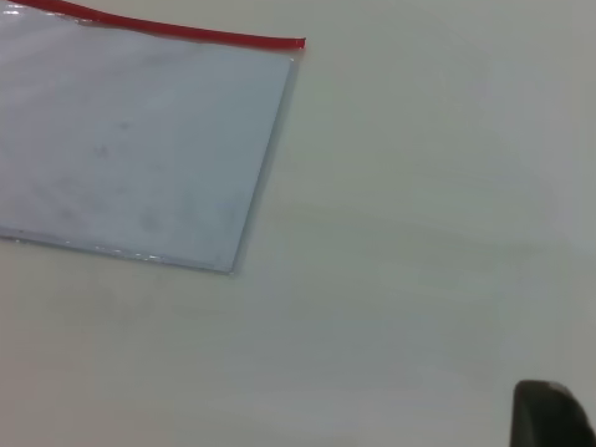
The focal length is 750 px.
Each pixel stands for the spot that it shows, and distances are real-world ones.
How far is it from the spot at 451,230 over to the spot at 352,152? roughly 10.1 cm
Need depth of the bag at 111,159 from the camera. roughly 59.7 cm
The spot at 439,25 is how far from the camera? roughly 66.1 cm
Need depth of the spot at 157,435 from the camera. roughly 48.3 cm
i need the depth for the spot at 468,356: roughly 49.9 cm
